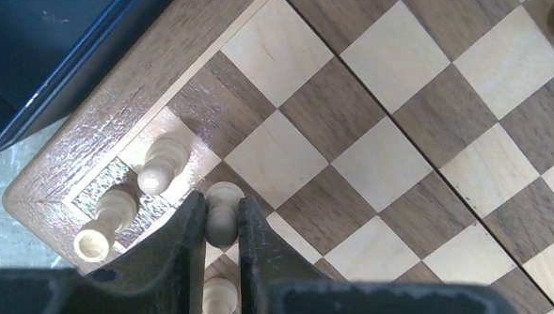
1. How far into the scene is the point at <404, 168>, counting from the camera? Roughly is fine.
17cm
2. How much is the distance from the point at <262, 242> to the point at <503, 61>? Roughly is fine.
12cm
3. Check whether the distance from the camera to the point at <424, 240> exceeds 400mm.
no
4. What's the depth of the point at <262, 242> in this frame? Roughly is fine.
10cm
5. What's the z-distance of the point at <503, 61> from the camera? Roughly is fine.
15cm
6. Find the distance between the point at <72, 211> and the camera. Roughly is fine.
16cm
